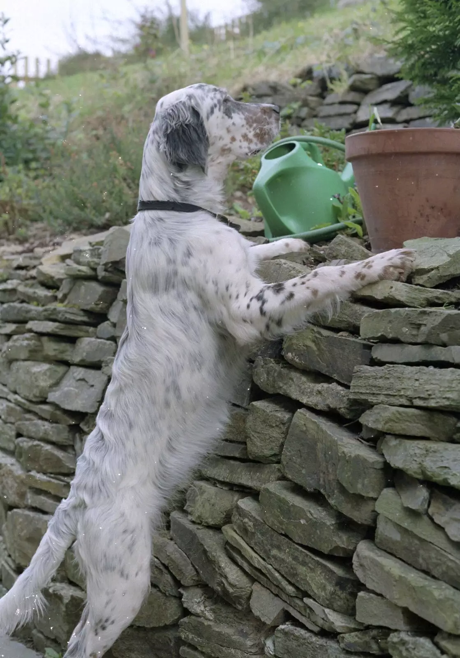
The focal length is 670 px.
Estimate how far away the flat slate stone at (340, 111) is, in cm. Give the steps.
Opposite edges: (316, 112), (358, 107)
Physical span ≈ 39.9 cm
Apparent span = √((358 − 316)² + (112 − 107)²) = 42 px
Distance from the camera = focal length × physical span ÷ apparent span = 670 × 39.9 ÷ 42 = 636.5 cm
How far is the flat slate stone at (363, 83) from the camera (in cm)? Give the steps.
Opposite edges: (348, 82), (379, 84)
Physical span ≈ 29.8 cm
Apparent span = √((379 − 348)² + (84 − 82)²) = 31 px
Distance from the camera = focal length × physical span ÷ apparent span = 670 × 29.8 ÷ 31 = 644.1 cm
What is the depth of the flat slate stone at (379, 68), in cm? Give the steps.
Opposite edges: (361, 60), (399, 71)
Physical span ≈ 37.0 cm
Apparent span = √((399 − 361)² + (71 − 60)²) = 40 px
Distance from the camera = focal length × physical span ÷ apparent span = 670 × 37.0 ÷ 40 = 619.8 cm
